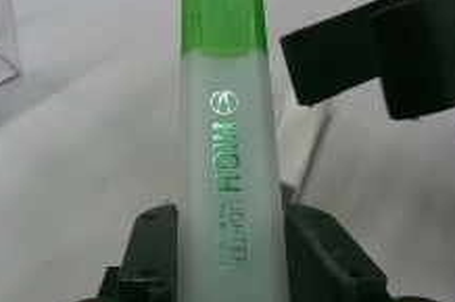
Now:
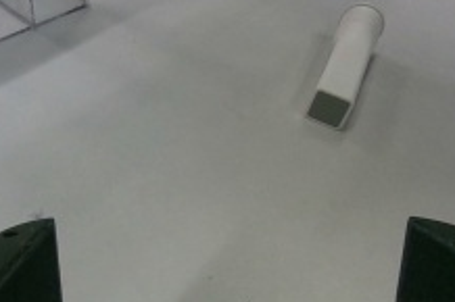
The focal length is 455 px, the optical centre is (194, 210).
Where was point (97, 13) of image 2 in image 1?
[30, 83]
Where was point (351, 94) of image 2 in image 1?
[296, 177]
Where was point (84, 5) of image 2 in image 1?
[17, 73]
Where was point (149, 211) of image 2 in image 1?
out of view
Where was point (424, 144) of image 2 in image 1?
[379, 223]
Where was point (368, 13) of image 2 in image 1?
hidden
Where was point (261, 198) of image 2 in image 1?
out of view
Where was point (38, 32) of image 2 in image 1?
out of view
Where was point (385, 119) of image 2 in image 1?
[337, 195]
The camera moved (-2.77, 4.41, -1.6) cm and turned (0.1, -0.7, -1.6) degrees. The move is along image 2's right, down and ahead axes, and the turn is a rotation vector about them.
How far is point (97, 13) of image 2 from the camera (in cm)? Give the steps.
Same point in image 1: (30, 83)
Lens distortion: small
Without the rotation = (30, 83) rotated by (-0.1, 0.7, 1.6) degrees = (40, 80)
Disparity in y = 80 - 13 = 67 px
Pixels from centre = 80 - 210 = -130 px
Depth = (focal length * move down - pixels from centre * move ahead) / disparity = (455 * 4.41 - (-130) * (-1.6)) / 67 = (2006.55 - 208) / 67 = 1798.55 / 67 = 26.8 cm
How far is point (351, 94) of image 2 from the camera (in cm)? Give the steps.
Same point in image 1: (296, 177)
Lens distortion: small
Without the rotation = (296, 177) rotated by (-0.1, 0.7, 1.6) degrees = (303, 181)
Disparity in y = 181 - 94 = 87 px
Pixels from centre = 181 - 210 = -29 px
Depth = (focal length * move down - pixels from centre * move ahead) / disparity = (455 * 4.41 - (-29) * (-1.6)) / 87 = (2006.55 - 46.4) / 87 = 1960.15 / 87 = 22.5 cm
